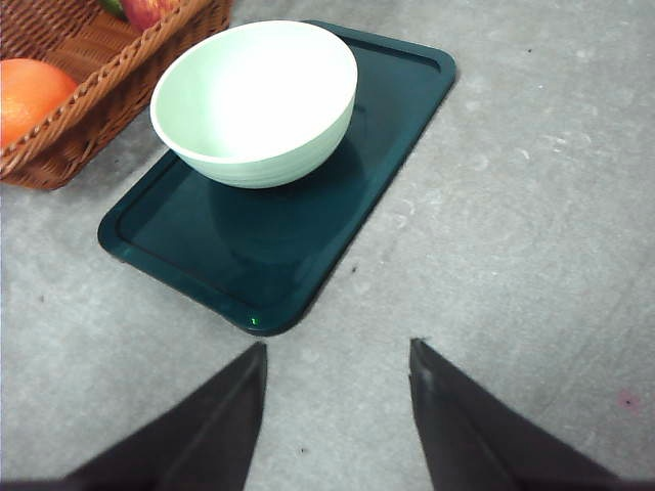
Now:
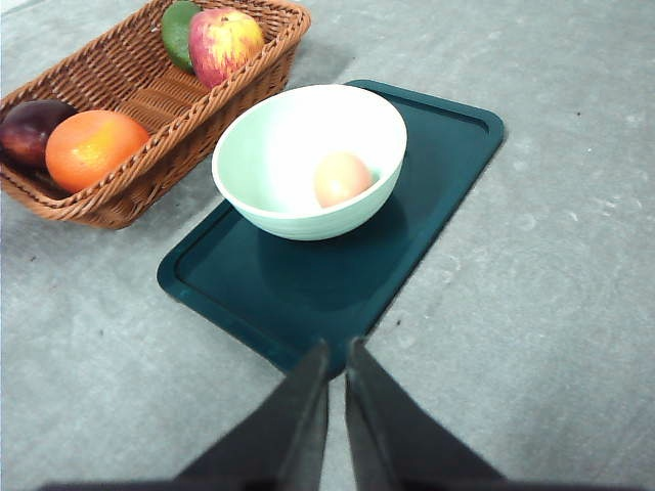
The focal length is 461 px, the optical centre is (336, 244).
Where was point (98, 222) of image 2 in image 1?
[29, 182]
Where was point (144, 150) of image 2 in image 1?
[72, 100]
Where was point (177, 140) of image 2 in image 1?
[108, 89]
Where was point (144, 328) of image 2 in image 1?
[88, 292]
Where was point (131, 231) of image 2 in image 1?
[67, 191]
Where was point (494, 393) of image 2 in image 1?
[449, 331]
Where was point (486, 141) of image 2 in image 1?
[438, 81]
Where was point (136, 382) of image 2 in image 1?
[83, 346]
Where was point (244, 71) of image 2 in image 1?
[178, 11]
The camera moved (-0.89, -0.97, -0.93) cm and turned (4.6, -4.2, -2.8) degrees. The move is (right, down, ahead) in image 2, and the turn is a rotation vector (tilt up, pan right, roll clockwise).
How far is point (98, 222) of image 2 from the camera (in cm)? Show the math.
Same point in image 1: (29, 182)
Lens distortion: small
Without the rotation = (29, 182) rotated by (-4.6, 4.2, 2.8) degrees = (80, 208)
Disparity in x = 80 - 98 = -18 px
Pixels from centre = 80 - 336 = -256 px
Depth = (focal length * move right - pixels from centre * move ahead) / disparity = (461 * (-0.89) - (-256) * (-0.93)) / (-18) = (-410.29 - 238.08) / (-18) = -648.37 / (-18) = 36.0 cm
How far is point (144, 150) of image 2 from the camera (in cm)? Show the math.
Same point in image 1: (72, 100)
Lens distortion: small
Without the rotation = (72, 100) rotated by (-4.6, 4.2, 2.8) degrees = (126, 133)
Disparity in x = 126 - 144 = -18 px
Pixels from centre = 126 - 336 = -210 px
Depth = (focal length * move right - pixels from centre * move ahead) / disparity = (461 * (-0.89) - (-210) * (-0.93)) / (-18) = (-410.29 - 195.3) / (-18) = -605.59 / (-18) = 33.6 cm
